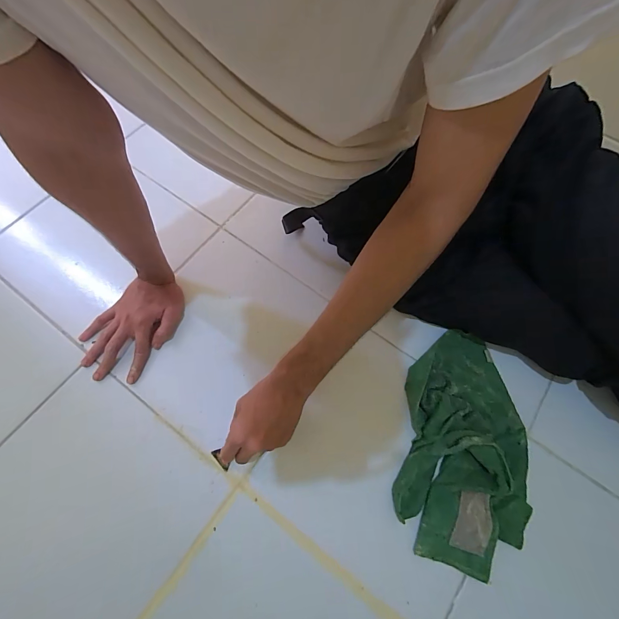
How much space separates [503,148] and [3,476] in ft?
2.270

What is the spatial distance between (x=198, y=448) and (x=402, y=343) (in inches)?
13.32

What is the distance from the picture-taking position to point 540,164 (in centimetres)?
36.4

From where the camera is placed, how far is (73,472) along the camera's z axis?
19.95 inches

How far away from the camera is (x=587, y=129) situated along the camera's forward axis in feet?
1.166

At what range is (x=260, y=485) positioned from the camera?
435 mm

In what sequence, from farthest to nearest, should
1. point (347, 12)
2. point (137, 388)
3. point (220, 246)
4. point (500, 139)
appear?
point (220, 246)
point (137, 388)
point (500, 139)
point (347, 12)

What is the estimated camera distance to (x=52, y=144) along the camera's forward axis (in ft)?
0.838

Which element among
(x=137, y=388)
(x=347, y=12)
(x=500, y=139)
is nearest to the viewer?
(x=347, y=12)

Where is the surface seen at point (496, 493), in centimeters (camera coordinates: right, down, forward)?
(23.8, 23.4, 41.2)

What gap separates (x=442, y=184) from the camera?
0.266 m

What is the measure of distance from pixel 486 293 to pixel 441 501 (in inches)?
10.99

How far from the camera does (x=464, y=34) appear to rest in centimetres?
19.1

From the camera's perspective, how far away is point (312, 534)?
41.9 cm

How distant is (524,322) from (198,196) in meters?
0.562

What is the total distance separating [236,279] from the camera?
559 mm

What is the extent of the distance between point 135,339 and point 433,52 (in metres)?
0.499

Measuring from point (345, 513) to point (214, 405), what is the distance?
0.770 feet

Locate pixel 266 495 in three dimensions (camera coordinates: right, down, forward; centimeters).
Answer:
(-5.7, 24.7, 43.0)

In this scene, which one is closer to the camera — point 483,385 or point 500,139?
point 500,139

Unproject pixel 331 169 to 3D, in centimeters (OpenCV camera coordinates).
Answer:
(2.2, -13.8, 31.8)

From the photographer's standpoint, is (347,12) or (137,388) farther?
(137,388)

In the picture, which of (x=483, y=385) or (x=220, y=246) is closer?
(x=483, y=385)
